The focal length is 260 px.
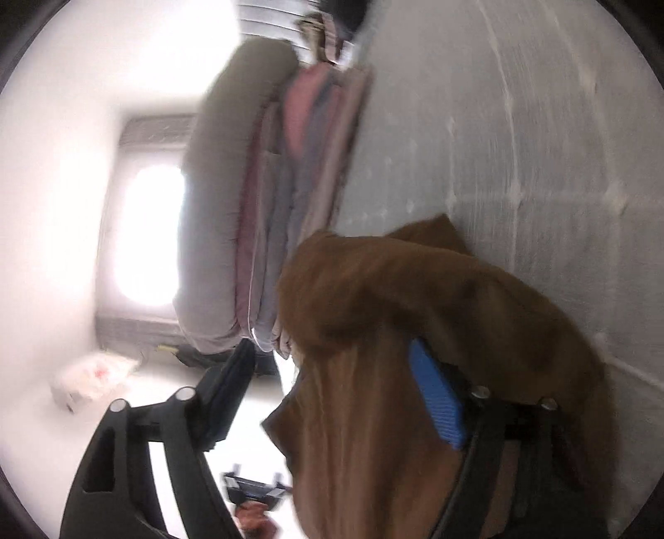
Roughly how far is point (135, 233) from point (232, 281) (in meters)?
2.17

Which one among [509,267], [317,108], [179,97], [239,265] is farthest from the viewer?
[179,97]

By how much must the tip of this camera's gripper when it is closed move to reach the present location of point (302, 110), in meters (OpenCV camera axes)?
(-0.062, -0.377, 0.302)

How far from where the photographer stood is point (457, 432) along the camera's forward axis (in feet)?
0.21

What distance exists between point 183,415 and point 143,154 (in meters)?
2.93

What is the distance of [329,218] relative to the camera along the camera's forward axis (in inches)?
22.28

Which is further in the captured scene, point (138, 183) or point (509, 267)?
point (138, 183)

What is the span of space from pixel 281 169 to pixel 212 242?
0.808 feet

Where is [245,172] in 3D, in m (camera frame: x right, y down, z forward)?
(-0.198, -0.241, 0.520)

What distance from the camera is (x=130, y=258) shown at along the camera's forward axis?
6.488 ft

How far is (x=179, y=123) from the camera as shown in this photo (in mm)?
1875

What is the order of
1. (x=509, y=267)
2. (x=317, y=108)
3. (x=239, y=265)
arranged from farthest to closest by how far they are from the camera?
(x=239, y=265) > (x=317, y=108) > (x=509, y=267)

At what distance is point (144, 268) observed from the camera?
2.02m

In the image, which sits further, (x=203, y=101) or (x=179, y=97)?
(x=179, y=97)

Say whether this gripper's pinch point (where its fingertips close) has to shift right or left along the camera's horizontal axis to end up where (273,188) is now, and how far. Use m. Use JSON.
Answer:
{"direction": "left", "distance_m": 0.137}

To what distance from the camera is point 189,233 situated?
1.868 ft

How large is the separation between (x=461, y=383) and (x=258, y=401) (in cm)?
228.9

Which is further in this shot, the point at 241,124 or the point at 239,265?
the point at 239,265

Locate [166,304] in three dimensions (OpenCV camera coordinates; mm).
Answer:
(-1634, 246, 2117)

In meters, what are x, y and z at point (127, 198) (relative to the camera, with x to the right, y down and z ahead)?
(-2.103, -0.827, 1.883)

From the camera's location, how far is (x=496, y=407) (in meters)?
0.07

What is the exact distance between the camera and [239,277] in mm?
680

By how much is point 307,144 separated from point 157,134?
2.52 m

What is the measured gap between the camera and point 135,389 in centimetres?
160.8

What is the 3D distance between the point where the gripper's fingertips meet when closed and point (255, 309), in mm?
657

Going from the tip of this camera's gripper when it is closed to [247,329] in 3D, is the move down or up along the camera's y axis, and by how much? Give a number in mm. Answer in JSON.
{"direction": "down", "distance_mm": 128}

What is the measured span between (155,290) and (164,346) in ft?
1.97
